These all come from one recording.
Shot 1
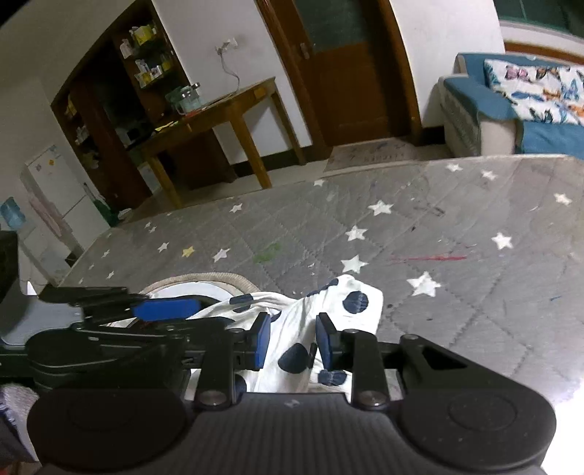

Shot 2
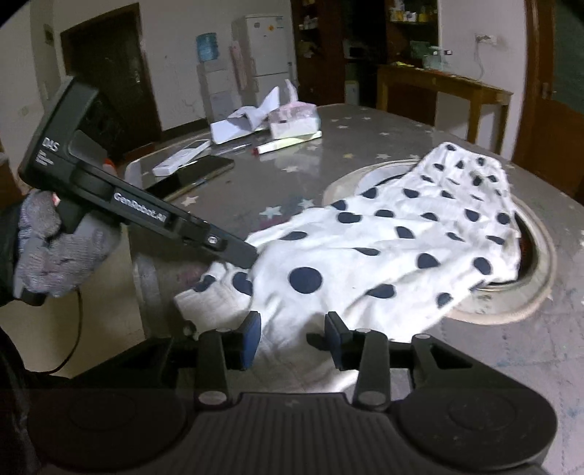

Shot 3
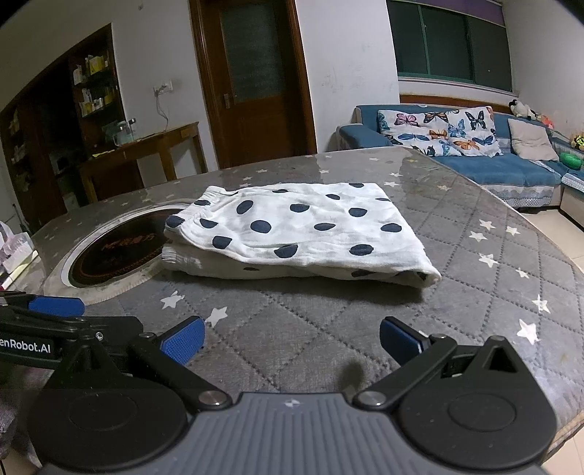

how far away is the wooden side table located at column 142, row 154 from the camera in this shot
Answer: 57.3 in
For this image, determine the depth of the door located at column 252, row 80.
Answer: 82.0 in
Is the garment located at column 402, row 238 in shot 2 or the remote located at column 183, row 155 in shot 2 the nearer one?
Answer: The garment
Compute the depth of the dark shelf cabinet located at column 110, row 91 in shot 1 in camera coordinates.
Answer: 95.0 in
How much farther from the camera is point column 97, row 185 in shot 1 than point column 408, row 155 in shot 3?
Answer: 95.7 in
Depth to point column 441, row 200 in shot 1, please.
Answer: 10.9 in
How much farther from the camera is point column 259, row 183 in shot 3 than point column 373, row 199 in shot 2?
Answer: 8.3 in
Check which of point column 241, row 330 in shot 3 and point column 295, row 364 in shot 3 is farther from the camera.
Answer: Point column 241, row 330 in shot 3
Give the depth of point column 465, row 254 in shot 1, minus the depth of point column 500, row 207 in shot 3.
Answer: -4.2 in
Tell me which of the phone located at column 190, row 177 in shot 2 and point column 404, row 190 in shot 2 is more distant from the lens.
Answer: The phone located at column 190, row 177 in shot 2
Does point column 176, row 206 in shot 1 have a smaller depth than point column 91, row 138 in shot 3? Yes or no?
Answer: Yes
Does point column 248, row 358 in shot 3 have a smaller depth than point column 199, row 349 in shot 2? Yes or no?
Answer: No
